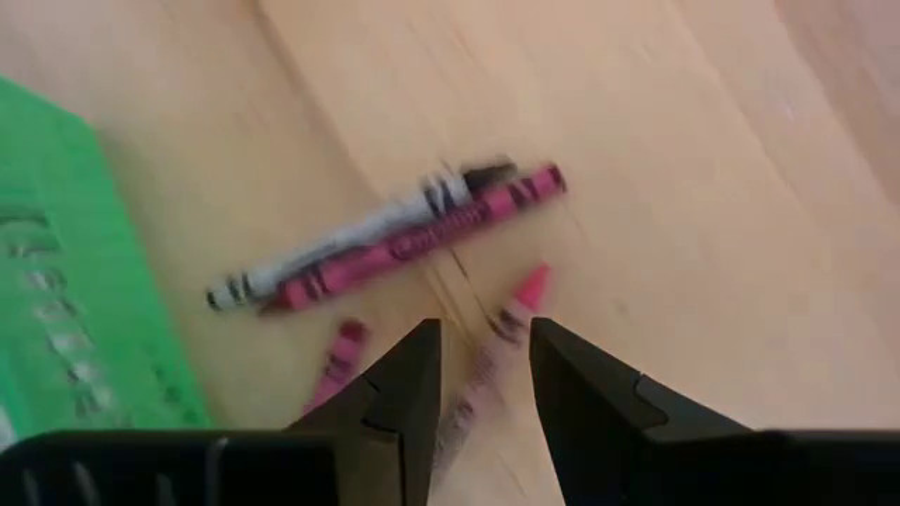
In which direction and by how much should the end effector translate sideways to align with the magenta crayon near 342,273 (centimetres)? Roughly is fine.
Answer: left: 4
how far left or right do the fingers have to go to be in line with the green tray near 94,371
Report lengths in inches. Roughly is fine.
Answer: left: 3
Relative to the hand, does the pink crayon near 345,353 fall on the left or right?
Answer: left
